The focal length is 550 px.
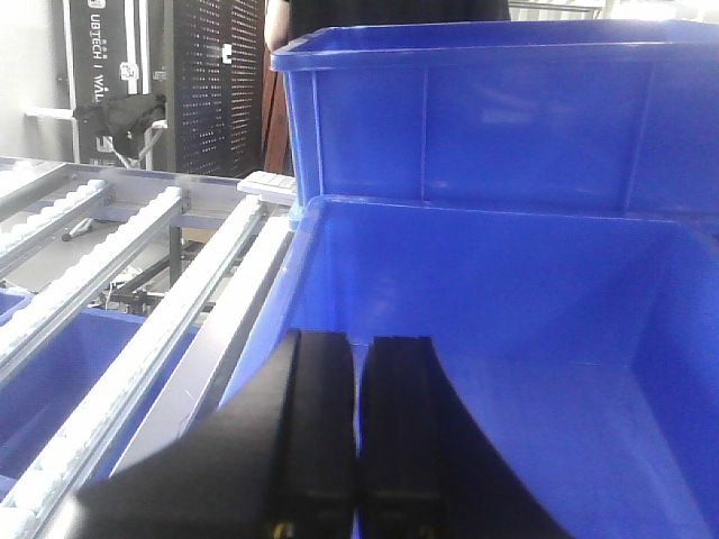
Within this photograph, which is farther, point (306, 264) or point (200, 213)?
point (200, 213)

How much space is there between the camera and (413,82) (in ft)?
1.576

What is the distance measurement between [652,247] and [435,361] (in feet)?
1.532

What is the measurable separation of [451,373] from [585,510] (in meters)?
0.170

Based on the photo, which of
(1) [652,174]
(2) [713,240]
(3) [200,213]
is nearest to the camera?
(2) [713,240]

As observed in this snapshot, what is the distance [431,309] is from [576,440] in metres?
0.171

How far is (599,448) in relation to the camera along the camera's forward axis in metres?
0.471

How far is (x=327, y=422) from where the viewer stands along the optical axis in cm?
8.8

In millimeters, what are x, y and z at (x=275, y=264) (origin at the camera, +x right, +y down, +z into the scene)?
(-91, 26, 723)

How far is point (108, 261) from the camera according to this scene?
2.564ft

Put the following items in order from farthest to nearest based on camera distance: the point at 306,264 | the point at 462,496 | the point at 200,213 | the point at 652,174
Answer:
1. the point at 200,213
2. the point at 652,174
3. the point at 306,264
4. the point at 462,496

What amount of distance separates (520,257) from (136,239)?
0.584m

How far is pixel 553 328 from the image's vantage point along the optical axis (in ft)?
1.800

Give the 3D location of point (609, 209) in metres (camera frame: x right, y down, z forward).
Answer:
(0.242, -0.032, 0.513)

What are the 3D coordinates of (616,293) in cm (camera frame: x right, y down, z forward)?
(25.3, 4.6, 52.3)

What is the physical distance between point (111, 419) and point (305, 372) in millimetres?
486

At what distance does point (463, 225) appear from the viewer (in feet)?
1.682

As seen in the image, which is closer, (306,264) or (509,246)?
(306,264)

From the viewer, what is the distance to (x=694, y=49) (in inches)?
16.95

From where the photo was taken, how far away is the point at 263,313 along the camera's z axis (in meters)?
0.348

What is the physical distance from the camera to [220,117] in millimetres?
2529

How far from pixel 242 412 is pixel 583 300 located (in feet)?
1.658

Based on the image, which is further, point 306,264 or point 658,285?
point 658,285
